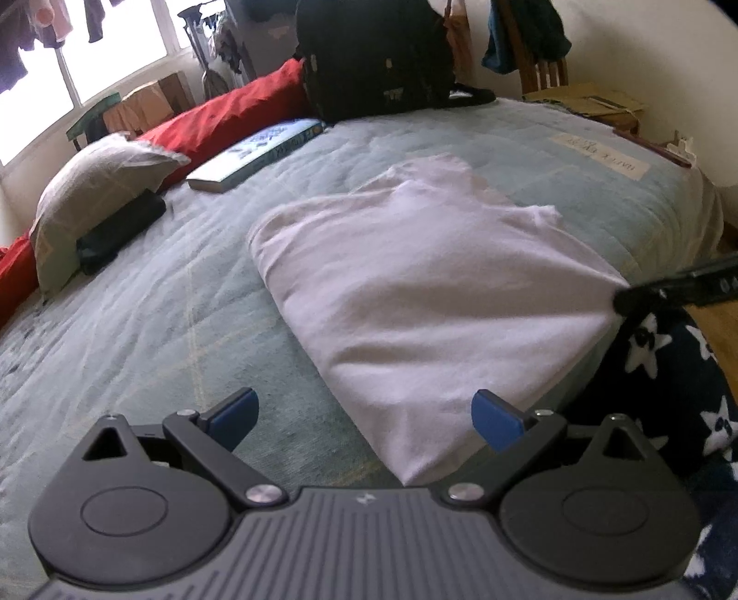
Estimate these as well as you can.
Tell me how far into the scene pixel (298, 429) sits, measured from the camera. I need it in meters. 0.194m.
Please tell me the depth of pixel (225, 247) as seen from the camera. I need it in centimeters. 37.2cm.
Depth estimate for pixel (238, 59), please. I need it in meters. 1.382m.
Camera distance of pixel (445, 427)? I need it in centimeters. 15.6cm.
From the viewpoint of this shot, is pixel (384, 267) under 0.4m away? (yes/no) Yes.
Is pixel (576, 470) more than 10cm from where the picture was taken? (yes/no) No.
